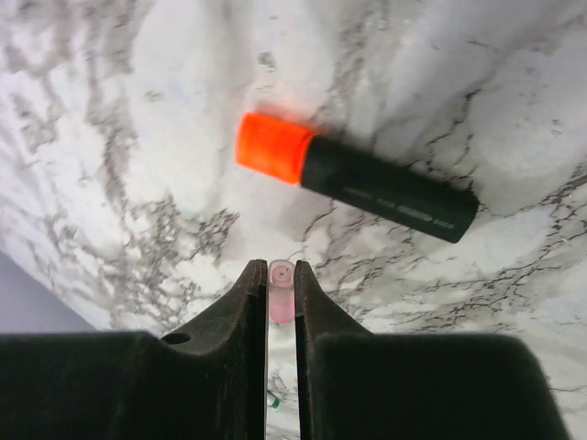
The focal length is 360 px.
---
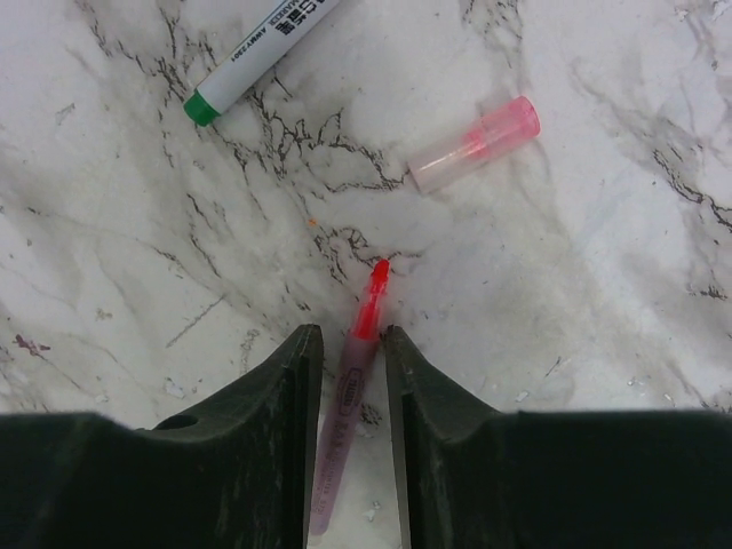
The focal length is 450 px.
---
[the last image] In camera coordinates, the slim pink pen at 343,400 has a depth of 6.0 in.
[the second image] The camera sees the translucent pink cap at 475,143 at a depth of 5.5 in.
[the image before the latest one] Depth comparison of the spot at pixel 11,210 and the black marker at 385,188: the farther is the spot at pixel 11,210.
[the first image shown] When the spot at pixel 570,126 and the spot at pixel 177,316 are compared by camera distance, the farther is the spot at pixel 177,316.
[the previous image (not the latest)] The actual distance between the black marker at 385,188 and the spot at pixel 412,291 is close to 3.1 in.
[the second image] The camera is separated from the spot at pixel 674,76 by 5.1 in.
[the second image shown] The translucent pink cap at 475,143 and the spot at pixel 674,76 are 2.4 in apart.
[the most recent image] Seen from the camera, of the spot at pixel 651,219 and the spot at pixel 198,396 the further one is the spot at pixel 198,396.
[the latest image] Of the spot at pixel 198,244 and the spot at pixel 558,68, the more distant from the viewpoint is the spot at pixel 198,244.
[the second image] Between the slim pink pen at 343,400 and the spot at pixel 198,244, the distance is 2.9 in.
